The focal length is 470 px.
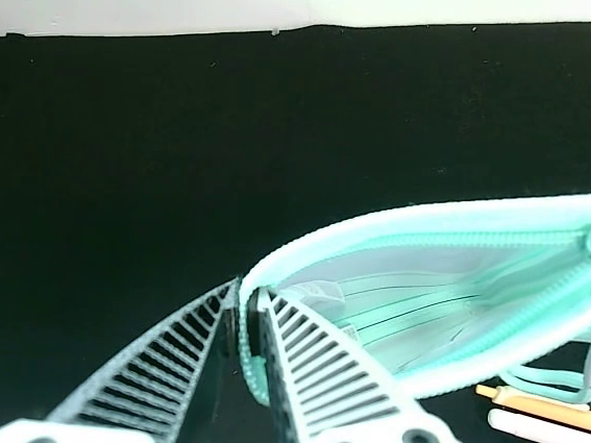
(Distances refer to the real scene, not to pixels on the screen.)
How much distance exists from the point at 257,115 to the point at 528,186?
0.760 feet

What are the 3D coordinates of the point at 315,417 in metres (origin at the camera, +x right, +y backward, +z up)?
(0.004, -0.088, -0.037)

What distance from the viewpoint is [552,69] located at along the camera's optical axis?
401mm

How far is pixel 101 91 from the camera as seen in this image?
1.543ft

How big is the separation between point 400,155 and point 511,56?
136mm

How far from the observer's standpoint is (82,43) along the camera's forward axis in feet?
1.652

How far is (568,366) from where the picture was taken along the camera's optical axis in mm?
307

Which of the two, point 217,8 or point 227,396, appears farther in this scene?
point 217,8

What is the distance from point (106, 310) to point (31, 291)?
0.238 feet

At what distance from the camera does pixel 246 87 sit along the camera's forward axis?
1.456 feet

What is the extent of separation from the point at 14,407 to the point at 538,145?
44.4 centimetres

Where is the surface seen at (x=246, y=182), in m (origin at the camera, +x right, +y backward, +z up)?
(-0.042, -0.399, 0.033)

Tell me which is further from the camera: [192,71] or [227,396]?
[192,71]

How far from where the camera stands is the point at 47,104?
47.4cm

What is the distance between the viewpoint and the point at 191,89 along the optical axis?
45.3cm

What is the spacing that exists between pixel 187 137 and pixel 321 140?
0.124 m

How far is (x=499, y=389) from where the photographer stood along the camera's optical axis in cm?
29.6

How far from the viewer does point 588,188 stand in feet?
1.151

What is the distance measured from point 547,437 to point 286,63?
1.186ft

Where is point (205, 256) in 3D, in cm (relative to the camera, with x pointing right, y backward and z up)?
(-7.2, -37.4, -2.8)
